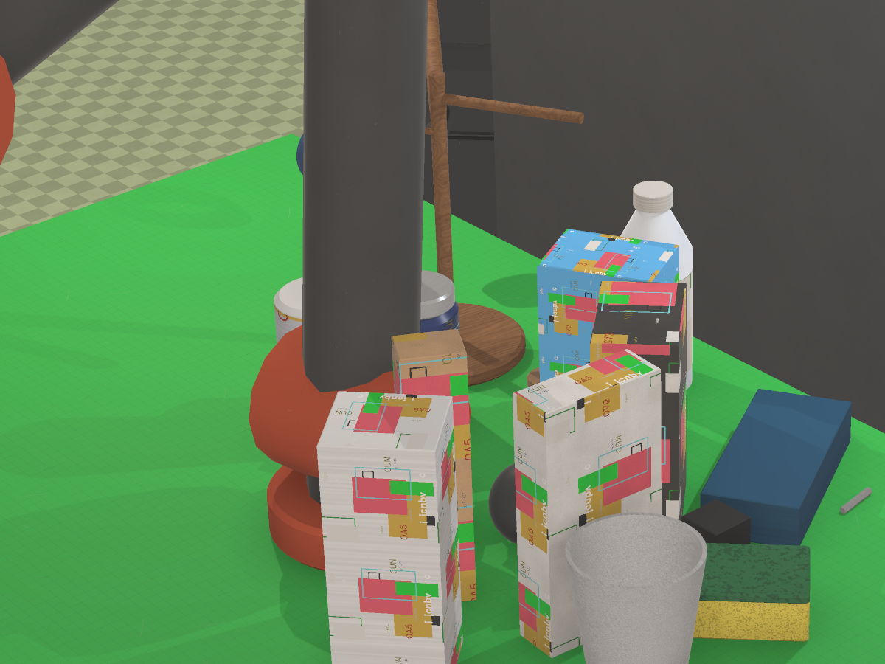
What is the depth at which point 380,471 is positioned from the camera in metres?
1.805

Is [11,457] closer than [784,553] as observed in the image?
No

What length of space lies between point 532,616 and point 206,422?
401 millimetres

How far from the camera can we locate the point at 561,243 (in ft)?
6.977

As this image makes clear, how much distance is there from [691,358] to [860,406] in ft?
1.267

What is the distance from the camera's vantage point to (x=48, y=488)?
84.31 inches

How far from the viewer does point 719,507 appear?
6.617 ft

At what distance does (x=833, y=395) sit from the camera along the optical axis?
8.516 ft

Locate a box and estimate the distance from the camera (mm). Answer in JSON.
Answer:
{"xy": [781, 463], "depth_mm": 2064}

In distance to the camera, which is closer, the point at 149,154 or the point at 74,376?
the point at 74,376

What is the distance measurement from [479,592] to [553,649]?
9.7 cm

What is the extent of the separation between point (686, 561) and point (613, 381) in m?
0.128

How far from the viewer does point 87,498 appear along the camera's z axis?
2.127m

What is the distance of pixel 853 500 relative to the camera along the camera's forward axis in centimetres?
207.3

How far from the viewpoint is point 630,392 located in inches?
73.62

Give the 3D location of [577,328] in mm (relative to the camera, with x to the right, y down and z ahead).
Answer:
(99, -2, 2109)

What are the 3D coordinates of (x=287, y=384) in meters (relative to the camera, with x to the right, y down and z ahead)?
(-0.108, 0.037, 2.012)

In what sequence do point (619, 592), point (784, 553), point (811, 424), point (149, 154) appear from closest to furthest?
point (619, 592), point (784, 553), point (811, 424), point (149, 154)
